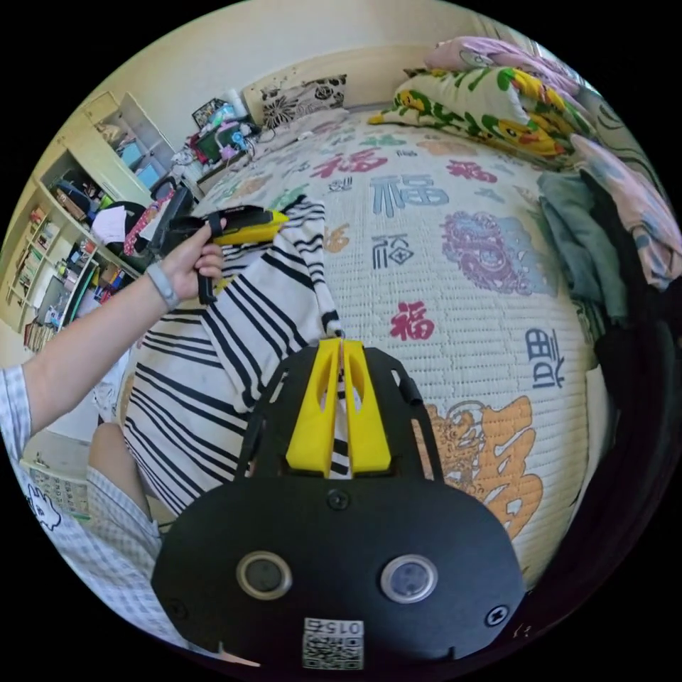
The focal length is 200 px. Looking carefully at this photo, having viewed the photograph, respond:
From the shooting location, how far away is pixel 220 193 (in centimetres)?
68.8

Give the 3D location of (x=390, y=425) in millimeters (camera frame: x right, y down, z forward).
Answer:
(19, 30, 69)

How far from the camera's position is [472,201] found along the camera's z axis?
0.828 feet

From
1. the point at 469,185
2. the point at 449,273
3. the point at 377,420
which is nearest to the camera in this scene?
the point at 377,420

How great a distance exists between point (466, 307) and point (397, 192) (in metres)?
0.265

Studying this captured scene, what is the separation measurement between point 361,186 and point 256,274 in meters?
0.280

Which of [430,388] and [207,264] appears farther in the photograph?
[207,264]

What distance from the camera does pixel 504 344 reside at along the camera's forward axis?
169 mm

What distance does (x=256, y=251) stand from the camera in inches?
13.23

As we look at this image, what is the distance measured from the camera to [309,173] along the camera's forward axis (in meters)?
0.434

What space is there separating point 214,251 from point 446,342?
333mm

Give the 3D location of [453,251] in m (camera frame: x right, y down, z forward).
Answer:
(0.153, -0.123, 0.224)

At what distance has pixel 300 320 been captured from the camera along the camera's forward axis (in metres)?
0.247

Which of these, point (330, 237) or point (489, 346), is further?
point (330, 237)

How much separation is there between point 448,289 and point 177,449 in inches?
17.98

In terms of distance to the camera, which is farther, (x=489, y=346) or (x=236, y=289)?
(x=236, y=289)

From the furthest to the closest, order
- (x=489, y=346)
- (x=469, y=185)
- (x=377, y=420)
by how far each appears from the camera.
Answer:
(x=469, y=185) → (x=489, y=346) → (x=377, y=420)

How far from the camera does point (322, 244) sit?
292 mm

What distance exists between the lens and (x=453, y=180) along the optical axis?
0.285 m

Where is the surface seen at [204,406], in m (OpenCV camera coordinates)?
(-0.197, 0.090, 0.243)

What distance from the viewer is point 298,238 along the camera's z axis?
31.2cm

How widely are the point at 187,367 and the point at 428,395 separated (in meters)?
0.360

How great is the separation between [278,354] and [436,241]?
261 millimetres
